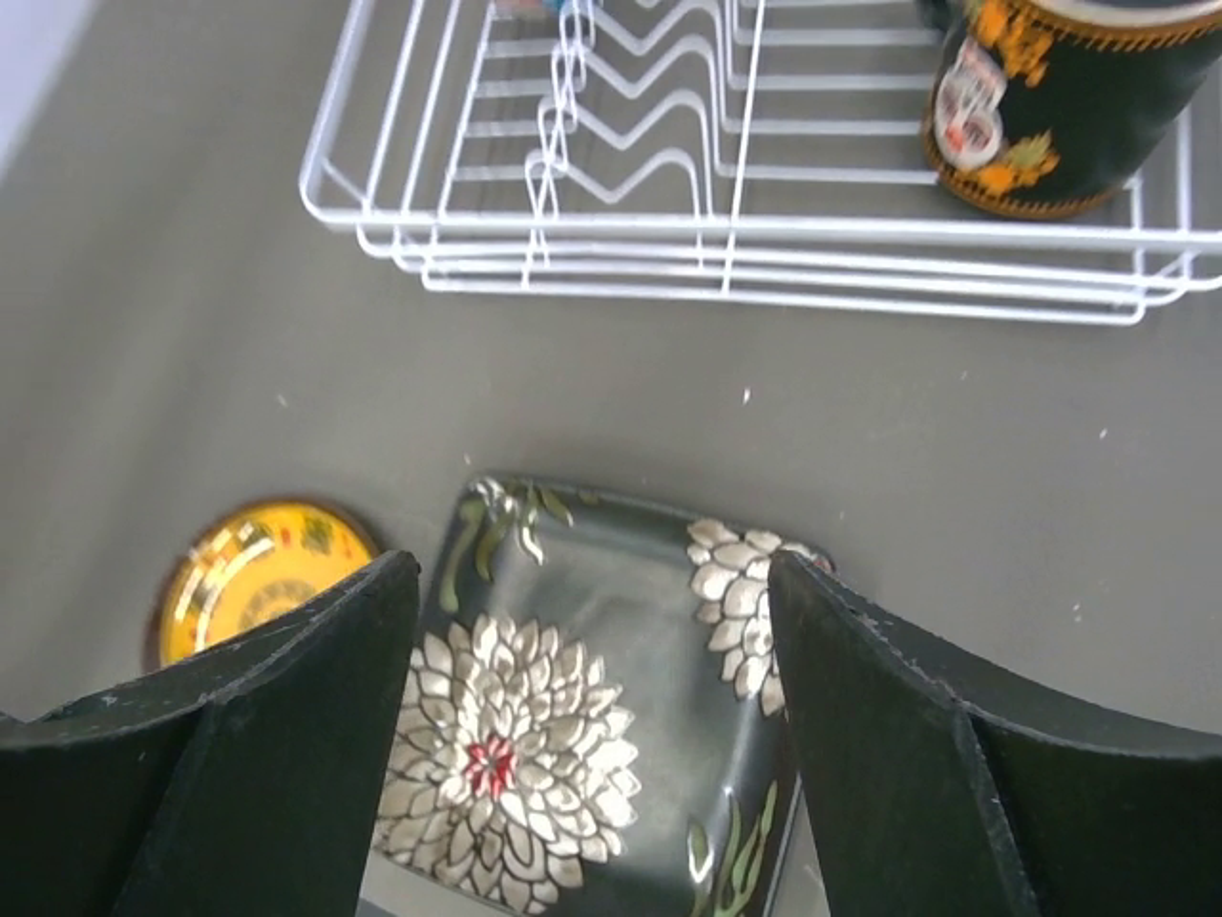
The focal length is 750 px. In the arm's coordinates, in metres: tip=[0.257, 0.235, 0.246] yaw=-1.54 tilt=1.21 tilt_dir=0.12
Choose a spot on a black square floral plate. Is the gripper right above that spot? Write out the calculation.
Black square floral plate: at (592, 746)
Spot straight below the gripper: (700, 655)
Error right in the picture ≈ -0.053 m
Error up in the picture ≈ -0.041 m
Picture right, in the arm's axes = (cos(yaw), sin(yaw)) = (cos(-1.54), sin(-1.54)) = (0.031, -1.000)
Picture up, in the arm's axes = (-sin(yaw), cos(yaw)) = (1.000, 0.031)
Move = error right × picture right + error up × picture up = -0.053 × (0.031, -1.000) + (-0.041) × (1.000, 0.031) = (-0.043, 0.052) m
Goal = tip + move = (0.257, 0.235) + (-0.043, 0.052) = (0.214, 0.287) m
Distance to move = √((-0.043)² + 0.052²) = 0.067 m
Lined up (within 0.02 m)? 0.067 ≥ 0.02, so no
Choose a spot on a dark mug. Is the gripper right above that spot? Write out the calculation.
Dark mug: at (1060, 96)
Spot straight below the gripper: (700, 655)
Error right in the picture ≈ 0.160 m
Error up in the picture ≈ 0.205 m
Picture right, in the arm's axes = (cos(yaw), sin(yaw)) = (cos(-1.54), sin(-1.54)) = (0.031, -1.000)
Picture up, in the arm's axes = (-sin(yaw), cos(yaw)) = (1.000, 0.031)
Move = error right × picture right + error up × picture up = 0.160 × (0.031, -1.000) + 0.205 × (1.000, 0.031) = (0.210, -0.154) m
Goal = tip + move = (0.257, 0.235) + (0.210, -0.154) = (0.467, 0.081) m
Distance to move = √(0.210² + (-0.154)²) = 0.260 m
Lined up (within 0.02 m)? 0.260 ≥ 0.02, so no
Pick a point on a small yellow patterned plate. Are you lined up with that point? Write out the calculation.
Small yellow patterned plate: at (258, 574)
Spot straight below the gripper: (700, 655)
Error right in the picture ≈ -0.248 m
Error up in the picture ≈ 0.047 m
Picture right, in the arm's axes = (cos(yaw), sin(yaw)) = (cos(-1.54), sin(-1.54)) = (0.031, -1.000)
Picture up, in the arm's axes = (-sin(yaw), cos(yaw)) = (1.000, 0.031)
Move = error right × picture right + error up × picture up = -0.248 × (0.031, -1.000) + 0.047 × (1.000, 0.031) = (0.039, 0.249) m
Goal = tip + move = (0.257, 0.235) + (0.039, 0.249) = (0.296, 0.484) m
Distance to move = √(0.039² + 0.249²) = 0.252 m
Lined up (within 0.02 m)? 0.252 ≥ 0.02, so no
